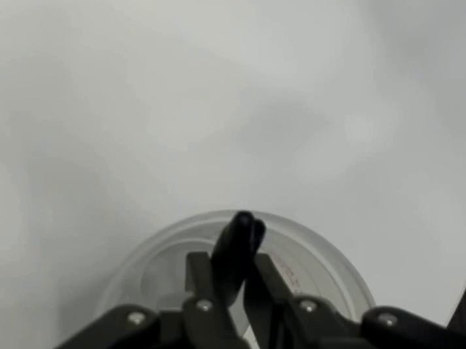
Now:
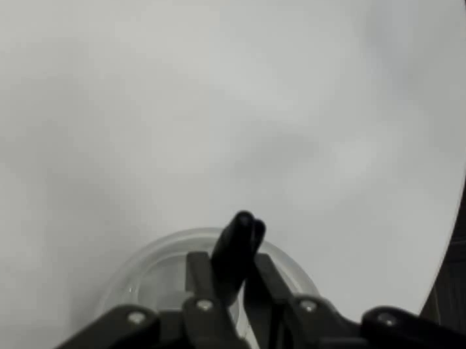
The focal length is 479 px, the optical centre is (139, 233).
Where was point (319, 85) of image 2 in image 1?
[343, 51]
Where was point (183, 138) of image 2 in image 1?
[188, 109]
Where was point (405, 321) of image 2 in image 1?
on the gripper
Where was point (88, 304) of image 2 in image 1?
[79, 296]
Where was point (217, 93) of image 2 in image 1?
[228, 58]
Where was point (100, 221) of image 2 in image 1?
[93, 202]
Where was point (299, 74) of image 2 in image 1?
[320, 38]
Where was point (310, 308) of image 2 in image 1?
on the gripper
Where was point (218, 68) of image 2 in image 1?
[229, 30]
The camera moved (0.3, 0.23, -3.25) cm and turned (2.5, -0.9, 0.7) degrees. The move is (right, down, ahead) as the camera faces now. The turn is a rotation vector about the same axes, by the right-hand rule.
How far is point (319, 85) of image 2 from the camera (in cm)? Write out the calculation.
Match in image 1: (343, 51)
Lens distortion: small
Without the rotation = (343, 51) rotated by (-2.5, 0.9, -0.7) degrees = (347, 71)
Shift in x = 347 − 319 = 28 px
Pixels from centre = 347 − 139 = 208 px
Depth = (focal length × move right − pixels from centre × move ahead) / shift = (479 × 0.3 − 208 × (-3.25)) / 28 = (143.7 − (-676)) / 28 = 819.7 / 28 = 29.3 cm
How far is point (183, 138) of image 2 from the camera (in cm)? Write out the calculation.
Match in image 1: (188, 109)
Lens distortion: small
Without the rotation = (188, 109) rotated by (-2.5, 0.9, -0.7) degrees = (194, 130)
Shift in x = 194 − 183 = 11 px
Pixels from centre = 194 − 139 = 55 px
Depth = (focal length × move right − pixels from centre × move ahead) / shift = (479 × 0.3 − 55 × (-3.25)) / 11 = (143.7 − (-178.75)) / 11 = 322.45 / 11 = 29.3 cm
